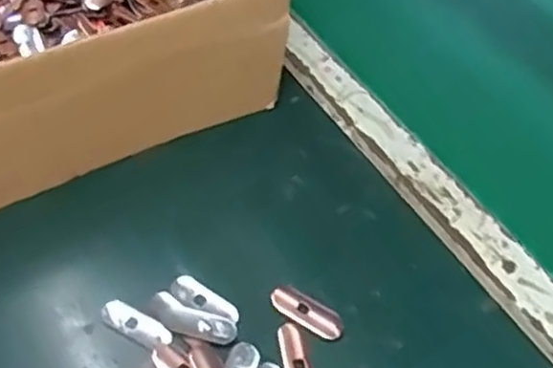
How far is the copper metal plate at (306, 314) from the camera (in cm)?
47.9
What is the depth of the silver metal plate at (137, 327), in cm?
47.2
